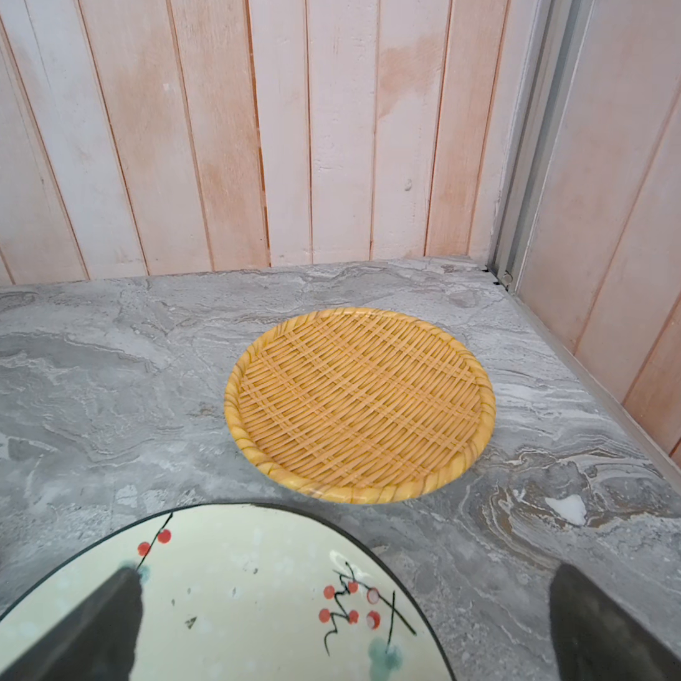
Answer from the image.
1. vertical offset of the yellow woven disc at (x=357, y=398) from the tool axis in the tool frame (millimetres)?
down: 72 millimetres
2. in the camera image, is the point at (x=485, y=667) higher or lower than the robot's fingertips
lower
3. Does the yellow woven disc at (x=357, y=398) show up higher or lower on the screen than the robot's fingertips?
higher
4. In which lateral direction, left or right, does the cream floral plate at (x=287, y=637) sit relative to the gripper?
left
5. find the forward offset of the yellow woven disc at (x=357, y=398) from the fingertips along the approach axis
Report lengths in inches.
7.3 inches
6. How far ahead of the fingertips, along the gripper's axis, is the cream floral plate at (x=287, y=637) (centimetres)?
4.7 centimetres
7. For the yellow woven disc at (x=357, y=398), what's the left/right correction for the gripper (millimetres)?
right: 13 millimetres
